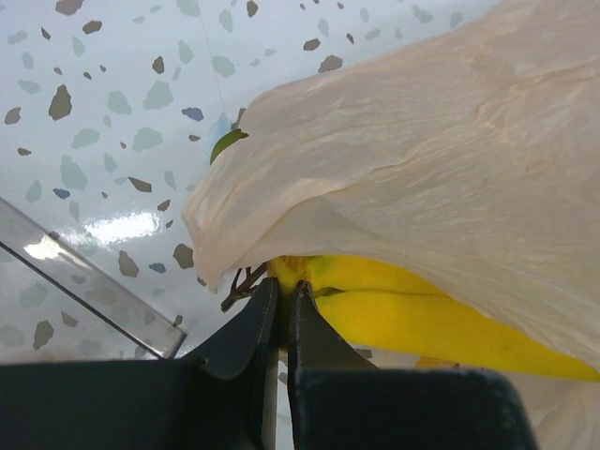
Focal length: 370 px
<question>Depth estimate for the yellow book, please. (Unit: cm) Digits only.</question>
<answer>not in the image</answer>
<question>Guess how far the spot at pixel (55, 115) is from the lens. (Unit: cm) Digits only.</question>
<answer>26</answer>
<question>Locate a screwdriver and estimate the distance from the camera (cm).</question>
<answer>screwdriver not found</answer>
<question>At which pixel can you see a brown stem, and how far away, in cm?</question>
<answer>(239, 286), 27 cm</answer>
